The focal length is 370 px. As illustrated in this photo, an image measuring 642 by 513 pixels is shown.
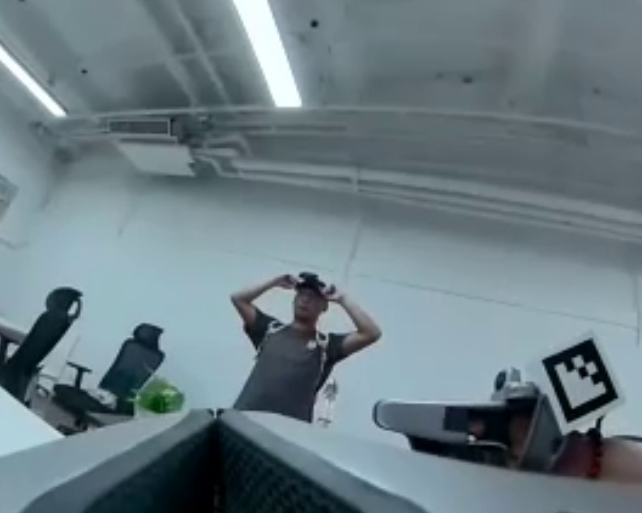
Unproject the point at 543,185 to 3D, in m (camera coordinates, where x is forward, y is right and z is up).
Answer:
(3.262, 2.030, 0.593)

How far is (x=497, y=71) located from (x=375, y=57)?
1016mm

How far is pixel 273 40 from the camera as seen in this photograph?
6.443 ft

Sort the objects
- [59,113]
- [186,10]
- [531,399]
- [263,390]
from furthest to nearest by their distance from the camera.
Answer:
[59,113] → [186,10] → [263,390] → [531,399]

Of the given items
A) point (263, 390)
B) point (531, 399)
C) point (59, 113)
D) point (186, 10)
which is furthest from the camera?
point (59, 113)

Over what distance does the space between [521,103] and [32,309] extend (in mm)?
5520

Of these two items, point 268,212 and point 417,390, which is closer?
point 417,390

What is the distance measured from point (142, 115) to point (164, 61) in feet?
2.271

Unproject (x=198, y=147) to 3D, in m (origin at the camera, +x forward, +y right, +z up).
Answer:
(3.393, -1.179, 1.091)

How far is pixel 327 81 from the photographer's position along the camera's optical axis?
3.262 meters

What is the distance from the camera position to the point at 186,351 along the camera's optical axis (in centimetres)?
314.2

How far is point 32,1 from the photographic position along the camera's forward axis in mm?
2338

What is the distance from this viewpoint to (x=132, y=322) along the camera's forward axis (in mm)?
3288

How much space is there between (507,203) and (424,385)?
1504 mm

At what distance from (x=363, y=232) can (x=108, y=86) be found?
324.6 centimetres

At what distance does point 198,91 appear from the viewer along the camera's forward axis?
10.700ft

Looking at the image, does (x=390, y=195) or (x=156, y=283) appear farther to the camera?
(x=156, y=283)

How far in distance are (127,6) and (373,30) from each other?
2.109m

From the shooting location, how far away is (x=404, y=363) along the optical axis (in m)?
2.949

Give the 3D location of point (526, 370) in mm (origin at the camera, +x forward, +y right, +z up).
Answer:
(301, 172, -94)

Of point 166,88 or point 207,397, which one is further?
point 166,88

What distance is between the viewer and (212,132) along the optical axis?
347.5 centimetres

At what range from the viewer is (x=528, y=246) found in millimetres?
3181
